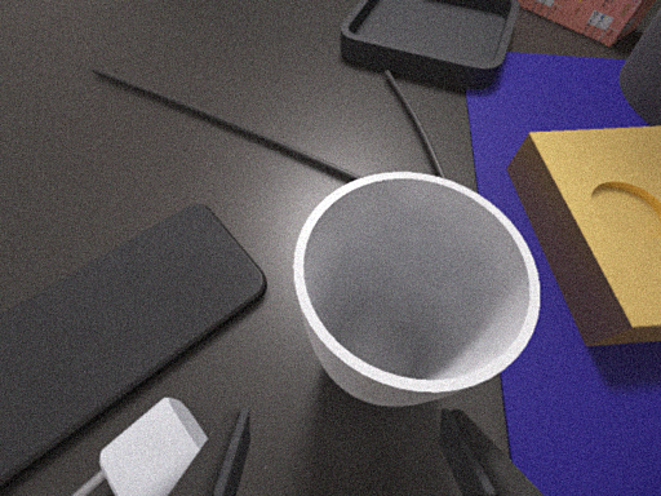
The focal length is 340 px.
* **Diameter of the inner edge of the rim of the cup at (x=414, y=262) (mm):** 55 millimeters
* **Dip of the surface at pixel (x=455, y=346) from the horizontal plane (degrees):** 84 degrees
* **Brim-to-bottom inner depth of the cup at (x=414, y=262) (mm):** 88 millimeters
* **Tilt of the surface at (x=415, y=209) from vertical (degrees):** 1 degree
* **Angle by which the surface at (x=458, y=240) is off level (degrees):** 89 degrees
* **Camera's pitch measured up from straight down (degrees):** 30 degrees
